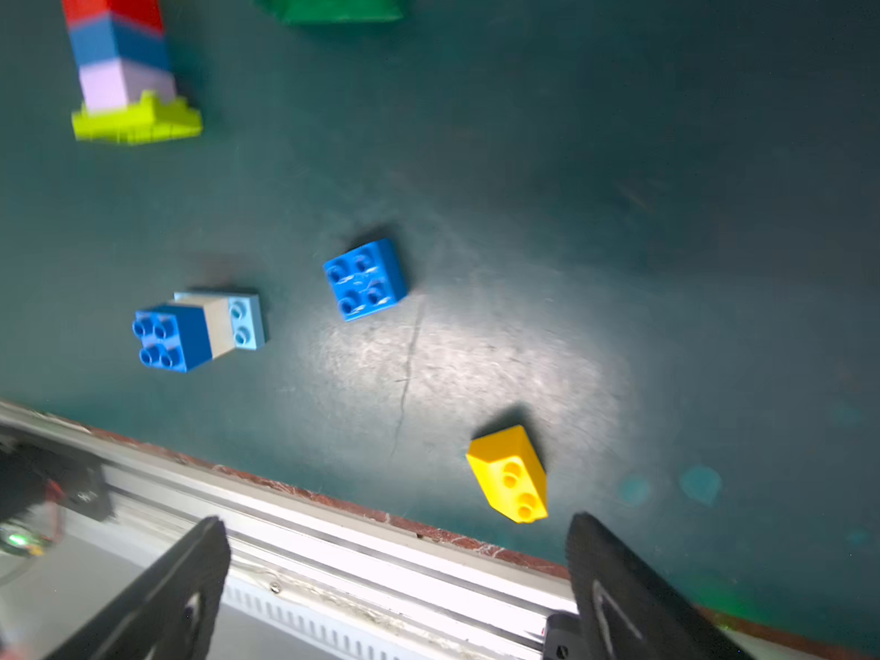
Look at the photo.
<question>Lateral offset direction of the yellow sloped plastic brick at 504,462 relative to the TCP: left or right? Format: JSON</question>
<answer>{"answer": "right"}</answer>
